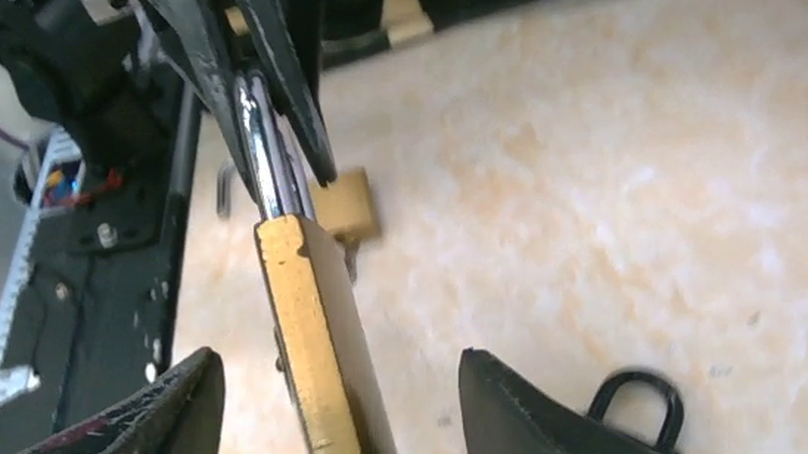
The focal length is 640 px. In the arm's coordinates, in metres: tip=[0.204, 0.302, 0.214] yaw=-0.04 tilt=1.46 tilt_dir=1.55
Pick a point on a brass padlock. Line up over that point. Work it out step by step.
Brass padlock: pixel (326, 358)
Spot straight below the gripper: (346, 362)
Gap right in the image ~ 0.003 m
Gap up in the image ~ -0.014 m
Image right, in the arm's axes = (cos(yaw), sin(yaw)) = (cos(-0.04), sin(-0.04)) = (0.999, -0.040)
Image up, in the arm's axes = (-sin(yaw), cos(yaw)) = (0.040, 0.999)
Move = gap right * image right + gap up * image up = 0.003 * (0.999, -0.040) + (-0.014) * (0.040, 0.999) = (0.002, -0.014) m
Target = tip + move = (0.204, 0.302) + (0.002, -0.014) = (0.206, 0.288) m
Length of the move = sqrt(0.002**2 + (-0.014)**2) = 0.014 m
Lined up before moving (within 0.02 m)? 0.014 < 0.02, so yes
